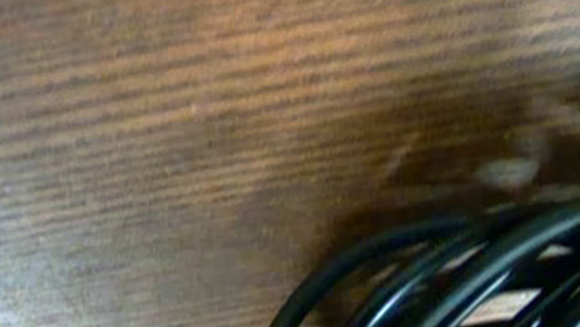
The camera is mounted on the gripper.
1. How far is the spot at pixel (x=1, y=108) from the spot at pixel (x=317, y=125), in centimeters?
5 centimeters
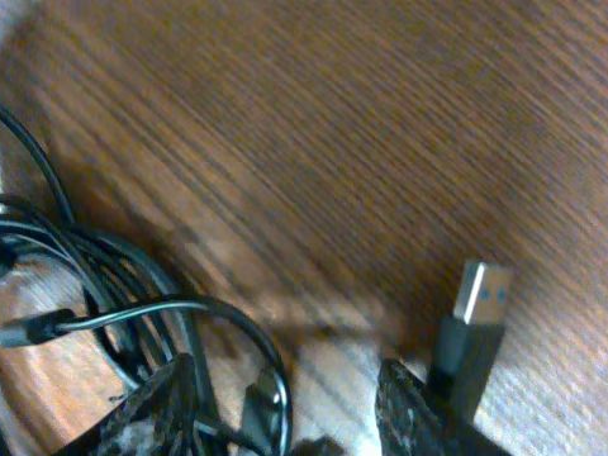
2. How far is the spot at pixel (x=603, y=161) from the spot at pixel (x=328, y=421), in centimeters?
9 centimeters
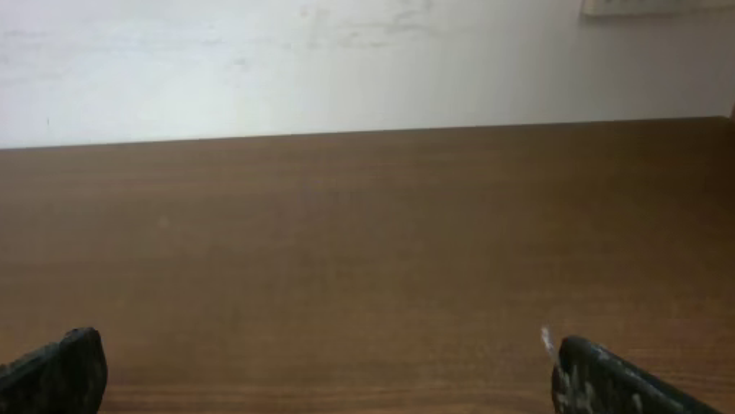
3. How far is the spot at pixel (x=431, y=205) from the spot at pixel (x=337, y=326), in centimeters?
18 centimeters
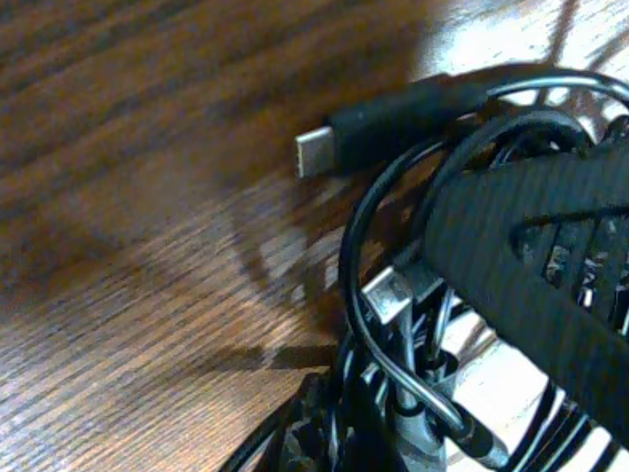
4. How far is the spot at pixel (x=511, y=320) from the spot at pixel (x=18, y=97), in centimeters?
8 centimeters
